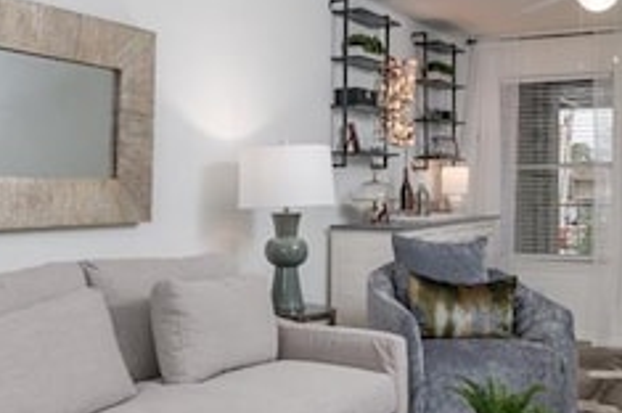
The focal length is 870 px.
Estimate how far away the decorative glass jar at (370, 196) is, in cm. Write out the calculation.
Opposite edges: (370, 171), (370, 222)
Real span ≈ 30.3 cm
Apparent span = 222 - 171 = 51 px
Depth = focal length · real span / apparent span = 870 · 30.3 / 51 = 516.9 cm
